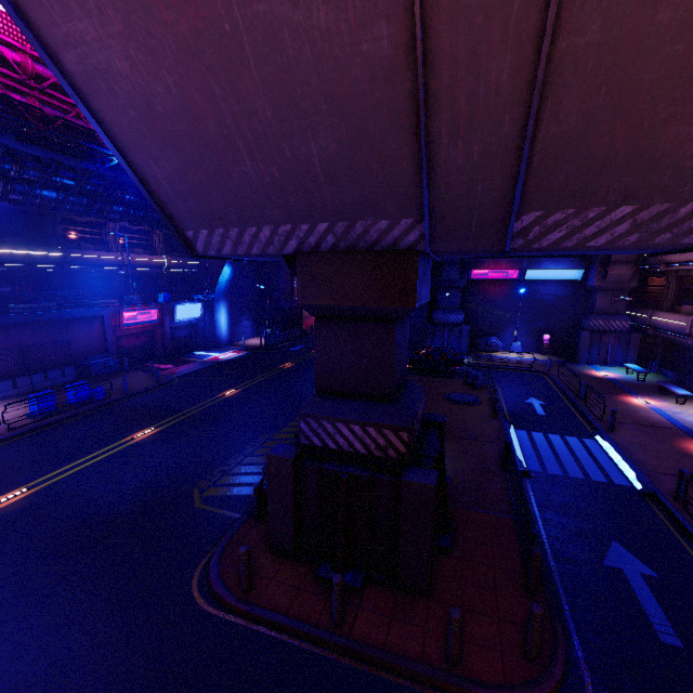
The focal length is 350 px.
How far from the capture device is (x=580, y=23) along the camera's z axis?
12.6 ft

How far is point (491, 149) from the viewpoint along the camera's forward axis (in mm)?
5105

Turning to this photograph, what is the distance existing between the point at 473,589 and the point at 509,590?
80 centimetres

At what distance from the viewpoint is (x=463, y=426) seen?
1655 centimetres

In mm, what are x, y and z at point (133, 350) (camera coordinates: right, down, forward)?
(-17558, 313, 28594)

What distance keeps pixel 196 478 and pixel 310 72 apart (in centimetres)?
1241

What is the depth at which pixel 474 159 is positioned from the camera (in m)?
5.27

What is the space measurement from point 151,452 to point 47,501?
3.58 metres

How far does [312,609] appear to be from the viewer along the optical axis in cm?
732

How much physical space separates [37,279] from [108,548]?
26.8 meters

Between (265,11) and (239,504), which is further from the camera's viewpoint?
(239,504)

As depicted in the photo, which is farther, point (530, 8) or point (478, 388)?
point (478, 388)

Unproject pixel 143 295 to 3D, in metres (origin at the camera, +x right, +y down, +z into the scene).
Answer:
(-20.78, -5.26, 35.47)

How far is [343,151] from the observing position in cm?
563

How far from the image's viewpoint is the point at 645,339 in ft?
95.4

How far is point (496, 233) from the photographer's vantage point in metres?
6.21

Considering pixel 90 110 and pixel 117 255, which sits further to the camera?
pixel 117 255

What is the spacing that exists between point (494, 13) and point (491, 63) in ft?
1.53

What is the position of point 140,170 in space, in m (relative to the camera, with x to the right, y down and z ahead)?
(-4.11, -3.51, 6.91)

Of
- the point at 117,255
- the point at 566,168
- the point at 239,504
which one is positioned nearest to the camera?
the point at 566,168

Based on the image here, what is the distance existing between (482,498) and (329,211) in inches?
387

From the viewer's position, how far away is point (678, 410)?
1872 cm

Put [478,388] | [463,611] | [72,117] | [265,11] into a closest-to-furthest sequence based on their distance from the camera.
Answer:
[265,11], [463,611], [478,388], [72,117]
